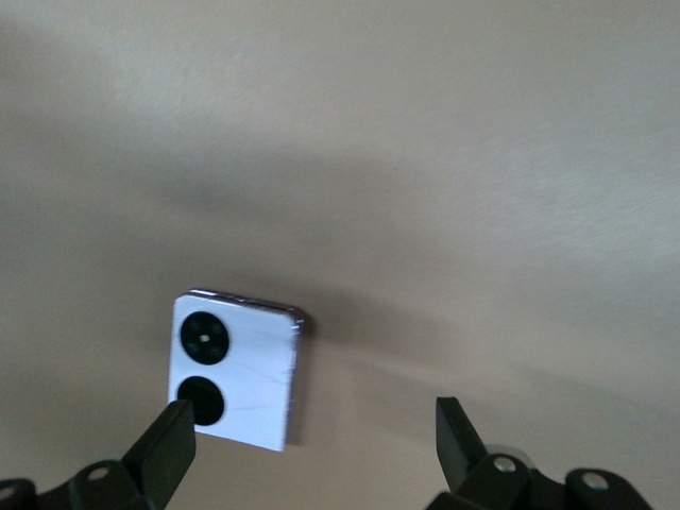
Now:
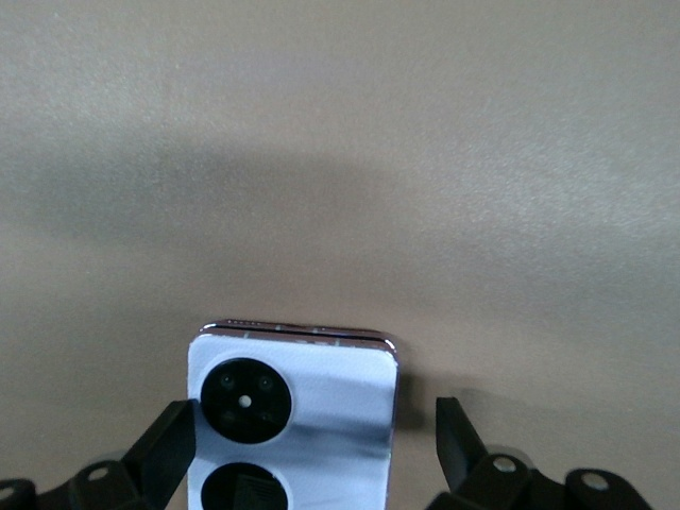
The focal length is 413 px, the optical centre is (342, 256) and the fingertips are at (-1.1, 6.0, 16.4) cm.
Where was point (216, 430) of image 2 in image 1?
[185, 354]
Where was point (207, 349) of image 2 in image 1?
[185, 304]
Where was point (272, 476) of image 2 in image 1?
[216, 386]
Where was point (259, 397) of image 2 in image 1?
[212, 337]
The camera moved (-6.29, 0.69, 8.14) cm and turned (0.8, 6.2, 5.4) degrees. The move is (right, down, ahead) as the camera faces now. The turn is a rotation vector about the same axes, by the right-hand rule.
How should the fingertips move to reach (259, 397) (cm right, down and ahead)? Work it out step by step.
In image 1: (212, 337)
Lens distortion: small
Corrected for the turn = (212, 337) rotated by (-0.8, -6.2, -5.4) degrees = (170, 361)
Disparity in x = 170 - 259 = -89 px
Pixels from centre = 170 - 342 = -172 px
Depth = (focal length * move right - pixels from centre * move ahead) / disparity = (413 * (-6.29) - (-172) * 8.14) / (-89) = (-2597.77 - (-1400.08)) / (-89) = -1197.69 / (-89) = 13.5 cm
Right of the camera = (x - centre x) * depth / focal length = (259 - 342) * 13.5 / 413 = -2.7 cm
Down from the camera = (y - centre y) * depth / focal length = (397 - 256) * 13.5 / 413 = 4.6 cm
Offset = (right, down, depth) - fingertips = (-2.7, 4.6, 13.5) - (-1.1, 6.0, 16.4) = (-1.6, -1.4, -2.9) cm
If I closed now, would that point be between the fingertips? maybe
